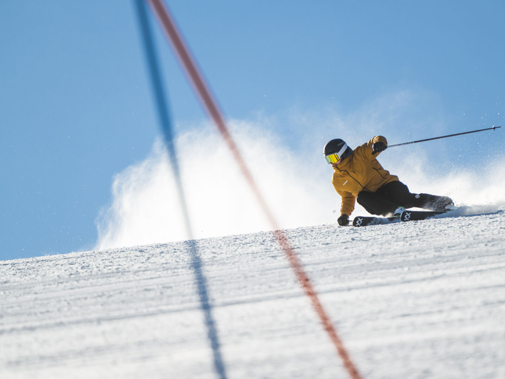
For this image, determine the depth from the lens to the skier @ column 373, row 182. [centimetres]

485.8

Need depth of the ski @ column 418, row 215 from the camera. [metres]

4.311

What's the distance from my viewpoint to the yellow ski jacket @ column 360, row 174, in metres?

4.819

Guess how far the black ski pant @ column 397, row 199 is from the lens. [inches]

184.9

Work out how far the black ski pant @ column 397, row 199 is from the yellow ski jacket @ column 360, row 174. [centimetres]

46.5

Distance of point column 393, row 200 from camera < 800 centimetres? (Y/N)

Y

